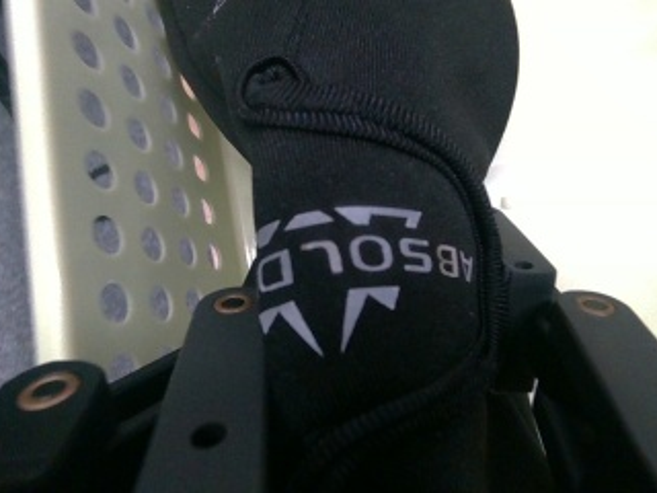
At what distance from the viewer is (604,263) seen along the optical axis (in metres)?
0.134

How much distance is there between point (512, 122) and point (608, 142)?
0.032 m

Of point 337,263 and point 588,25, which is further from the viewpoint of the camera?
point 588,25

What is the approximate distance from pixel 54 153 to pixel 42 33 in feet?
0.085

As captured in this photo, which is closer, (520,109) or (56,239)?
(56,239)

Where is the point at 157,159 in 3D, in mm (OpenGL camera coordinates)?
(-46, 24, -124)

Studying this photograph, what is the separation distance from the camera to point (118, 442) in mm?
64

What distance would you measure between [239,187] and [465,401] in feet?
0.391

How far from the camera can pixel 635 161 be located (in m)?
0.136

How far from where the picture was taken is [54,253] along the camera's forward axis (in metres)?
0.085

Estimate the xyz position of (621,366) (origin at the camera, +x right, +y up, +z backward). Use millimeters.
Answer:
(42, -17, -60)

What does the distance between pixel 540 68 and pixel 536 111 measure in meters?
0.015

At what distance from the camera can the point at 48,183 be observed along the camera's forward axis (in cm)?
8.7

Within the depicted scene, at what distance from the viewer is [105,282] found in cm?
9.5

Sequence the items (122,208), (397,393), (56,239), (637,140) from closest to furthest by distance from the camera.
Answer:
1. (397,393)
2. (56,239)
3. (122,208)
4. (637,140)

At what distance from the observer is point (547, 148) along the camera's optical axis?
0.465ft

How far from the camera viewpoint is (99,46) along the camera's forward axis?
0.370 feet
